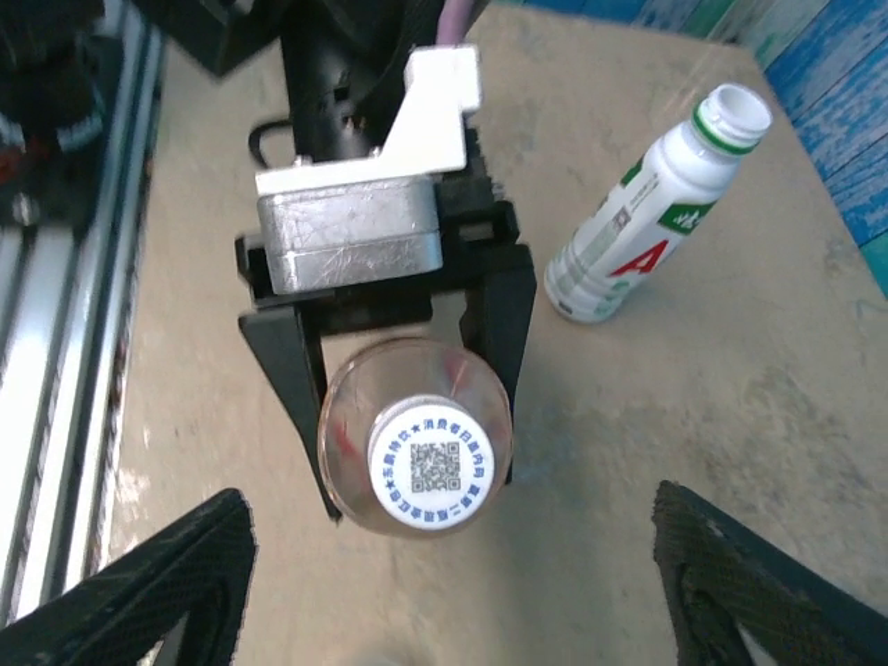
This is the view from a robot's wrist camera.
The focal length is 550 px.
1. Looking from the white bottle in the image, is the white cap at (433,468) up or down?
down
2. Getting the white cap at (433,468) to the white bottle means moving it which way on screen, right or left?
right
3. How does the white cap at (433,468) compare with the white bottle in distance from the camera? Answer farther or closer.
closer
